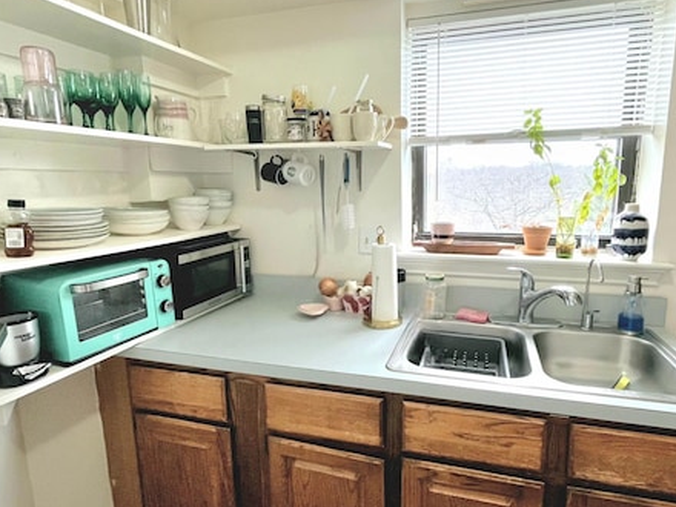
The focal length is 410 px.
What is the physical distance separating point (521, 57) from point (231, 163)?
1344 millimetres

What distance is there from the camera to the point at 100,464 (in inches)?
64.9

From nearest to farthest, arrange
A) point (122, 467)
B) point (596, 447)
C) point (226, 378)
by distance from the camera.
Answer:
point (596, 447), point (226, 378), point (122, 467)

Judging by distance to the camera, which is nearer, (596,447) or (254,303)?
(596,447)

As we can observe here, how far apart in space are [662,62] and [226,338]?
1.87m

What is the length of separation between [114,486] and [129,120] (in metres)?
1.38

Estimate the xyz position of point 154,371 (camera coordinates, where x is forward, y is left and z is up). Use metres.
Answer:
(1.44, 0.60, -0.39)

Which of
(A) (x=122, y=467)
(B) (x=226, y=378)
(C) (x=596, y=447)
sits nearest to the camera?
(C) (x=596, y=447)

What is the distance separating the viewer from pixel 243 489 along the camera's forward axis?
141cm

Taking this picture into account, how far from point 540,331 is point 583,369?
0.21 metres

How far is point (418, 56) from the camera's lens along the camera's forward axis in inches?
69.7

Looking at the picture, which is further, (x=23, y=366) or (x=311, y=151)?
(x=311, y=151)

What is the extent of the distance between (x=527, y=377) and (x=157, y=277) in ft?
4.04

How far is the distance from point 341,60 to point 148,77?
771 millimetres

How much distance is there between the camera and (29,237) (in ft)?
3.84

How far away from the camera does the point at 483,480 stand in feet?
3.61

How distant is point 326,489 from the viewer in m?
1.27

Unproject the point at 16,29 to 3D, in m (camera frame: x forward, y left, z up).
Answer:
(1.35, 0.98, 0.69)

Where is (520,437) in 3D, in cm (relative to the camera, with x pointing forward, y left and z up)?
(106, -48, -48)

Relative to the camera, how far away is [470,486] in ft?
3.66

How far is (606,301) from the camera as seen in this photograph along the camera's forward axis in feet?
4.91

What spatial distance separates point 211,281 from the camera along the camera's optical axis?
1750 millimetres
